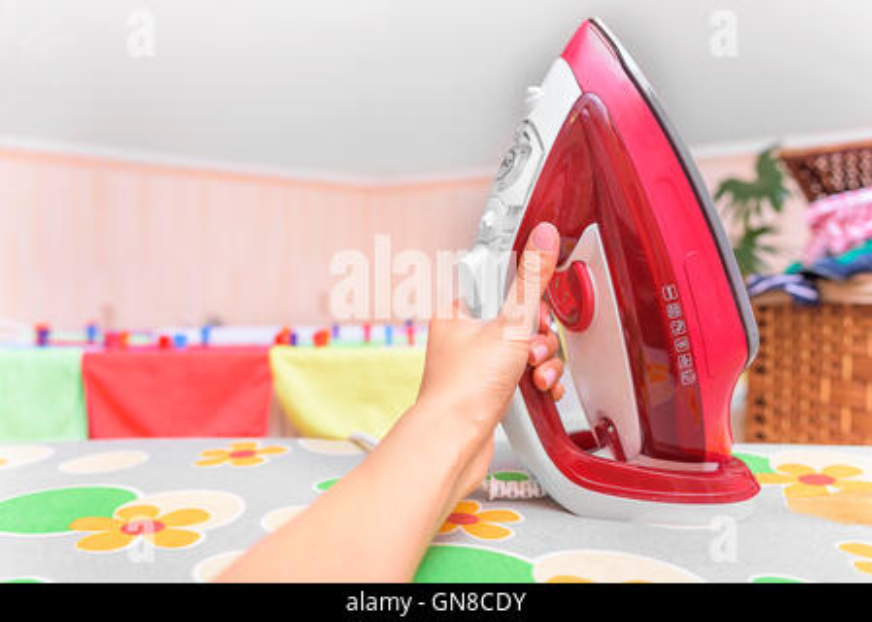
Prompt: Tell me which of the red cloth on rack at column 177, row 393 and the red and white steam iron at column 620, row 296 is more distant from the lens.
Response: The red cloth on rack is the farther one.

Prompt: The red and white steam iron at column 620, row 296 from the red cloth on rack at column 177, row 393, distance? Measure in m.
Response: About 0.899 meters.

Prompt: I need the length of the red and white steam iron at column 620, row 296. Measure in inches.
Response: It's about 12.6 inches long.

